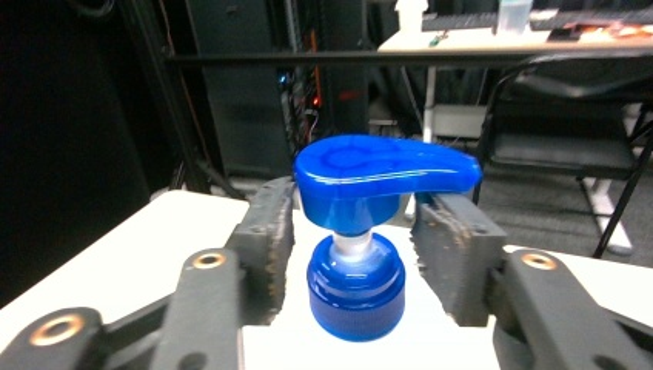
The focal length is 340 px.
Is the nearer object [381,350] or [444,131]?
[381,350]

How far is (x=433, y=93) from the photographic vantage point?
59.29 inches

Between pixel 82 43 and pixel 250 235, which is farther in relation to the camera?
pixel 82 43

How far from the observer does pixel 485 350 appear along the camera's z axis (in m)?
0.320

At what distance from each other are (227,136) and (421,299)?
1.498m

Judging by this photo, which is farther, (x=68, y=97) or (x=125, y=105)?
(x=125, y=105)

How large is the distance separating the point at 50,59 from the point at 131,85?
329 millimetres

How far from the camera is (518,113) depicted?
1.184 metres

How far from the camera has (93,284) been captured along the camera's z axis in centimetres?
45.5

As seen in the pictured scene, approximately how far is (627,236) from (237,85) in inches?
67.85

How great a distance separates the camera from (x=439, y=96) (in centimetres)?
188.5

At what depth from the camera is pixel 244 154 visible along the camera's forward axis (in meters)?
1.745

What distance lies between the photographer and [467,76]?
1.789 meters

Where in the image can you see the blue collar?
(354, 298)

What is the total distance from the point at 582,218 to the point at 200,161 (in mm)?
1700

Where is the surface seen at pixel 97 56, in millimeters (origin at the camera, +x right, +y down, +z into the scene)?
(-842, -473, 1225)

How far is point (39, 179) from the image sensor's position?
1.097 meters

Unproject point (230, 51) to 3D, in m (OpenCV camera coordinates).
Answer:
(-0.424, -0.589, 1.479)
